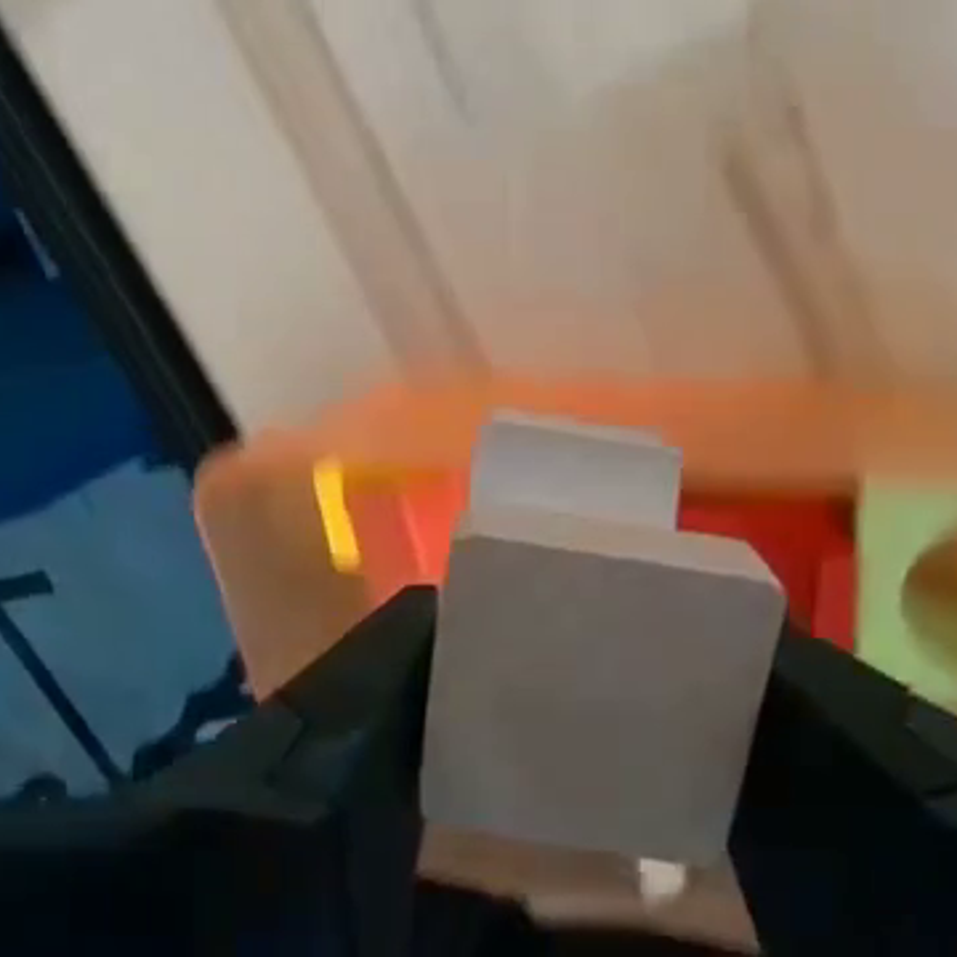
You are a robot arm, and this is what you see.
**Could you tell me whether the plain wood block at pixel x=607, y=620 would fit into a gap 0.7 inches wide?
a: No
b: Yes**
a

